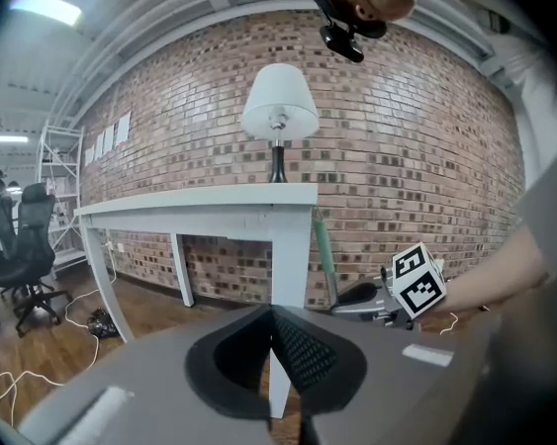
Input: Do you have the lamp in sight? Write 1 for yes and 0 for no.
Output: 1
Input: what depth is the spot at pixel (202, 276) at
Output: 90.5 cm.
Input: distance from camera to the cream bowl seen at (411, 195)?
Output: I can't spot any cream bowl.
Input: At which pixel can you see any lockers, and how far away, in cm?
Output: I don't see any lockers in this image.
